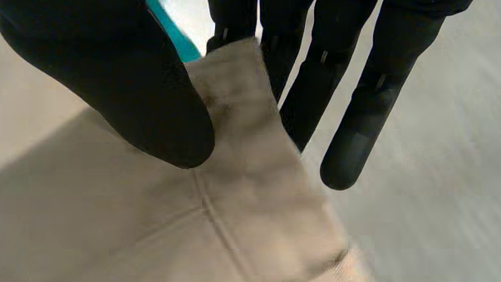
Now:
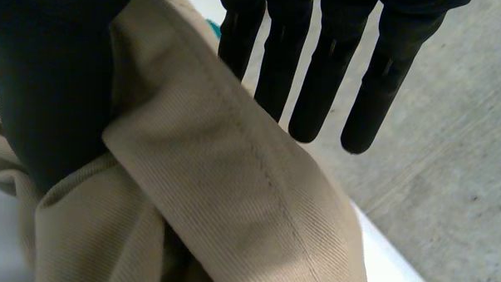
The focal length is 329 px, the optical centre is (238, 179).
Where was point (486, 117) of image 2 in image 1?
[393, 181]
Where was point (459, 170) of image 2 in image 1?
[356, 220]
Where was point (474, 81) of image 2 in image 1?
[396, 145]
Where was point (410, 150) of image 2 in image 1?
[325, 190]
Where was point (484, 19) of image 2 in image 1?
[421, 94]
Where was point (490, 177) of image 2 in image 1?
[378, 235]
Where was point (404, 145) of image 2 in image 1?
[322, 185]
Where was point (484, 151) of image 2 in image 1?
[382, 210]
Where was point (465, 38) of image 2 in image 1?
[402, 106]
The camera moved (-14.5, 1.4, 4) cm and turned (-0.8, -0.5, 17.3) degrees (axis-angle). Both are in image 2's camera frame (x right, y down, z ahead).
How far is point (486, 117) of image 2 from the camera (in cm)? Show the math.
In image 1: (393, 181)
Lens distortion: small
Corrected for the turn = (393, 181) rotated by (0.8, 0.5, -17.3) degrees = (389, 130)
Parallax in x = 389 - 486 = -97 px
Pixels from centre = 389 - 238 = 151 px
Depth = (focal length · move right - pixels from centre · move ahead) / parallax = (329 · (-14.5) - 151 · 4) / (-97) = (-4770.5 - 604) / (-97) = -5374.5 / (-97) = 55.4 cm
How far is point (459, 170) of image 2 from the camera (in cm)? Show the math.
In image 1: (356, 220)
Lens distortion: small
Corrected for the turn = (356, 220) rotated by (0.8, 0.5, -17.3) degrees = (365, 178)
Parallax in x = 365 - 459 = -94 px
Pixels from centre = 365 - 238 = 127 px
Depth = (focal length · move right - pixels from centre · move ahead) / parallax = (329 · (-14.5) - 127 · 4) / (-94) = (-4770.5 - 508) / (-94) = -5278.5 / (-94) = 56.2 cm
